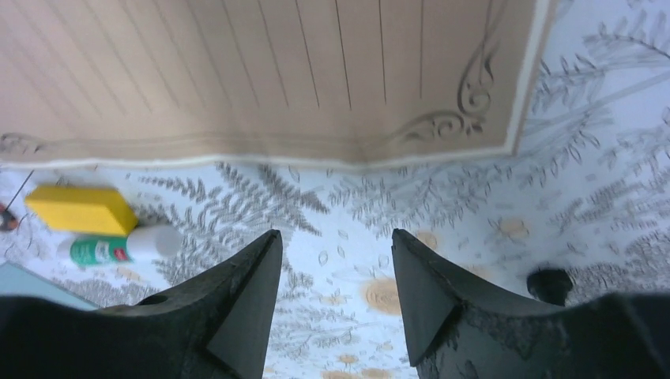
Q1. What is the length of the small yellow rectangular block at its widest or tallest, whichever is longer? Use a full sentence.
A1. The longest side of the small yellow rectangular block is approximately 5.5 cm.

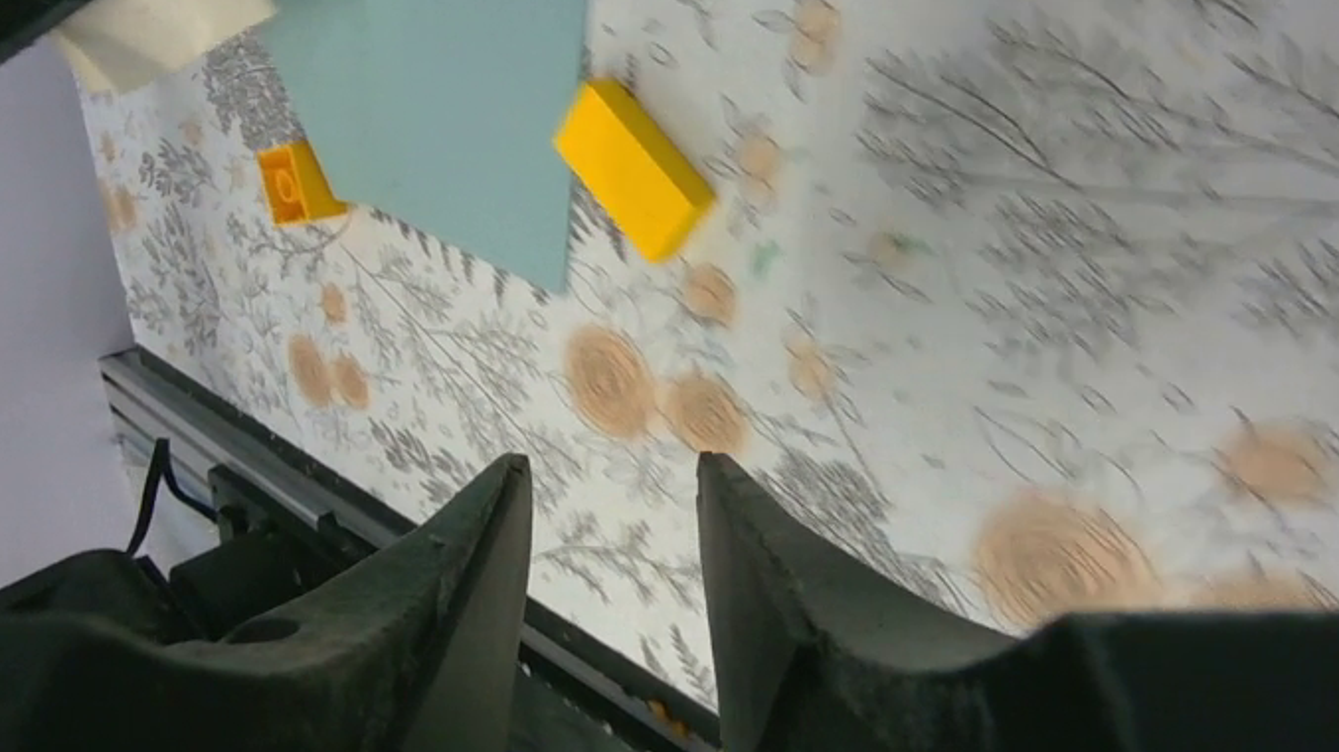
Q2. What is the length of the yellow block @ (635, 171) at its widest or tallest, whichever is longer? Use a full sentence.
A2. The longest side of the yellow block @ (635, 171) is approximately 5.1 cm.

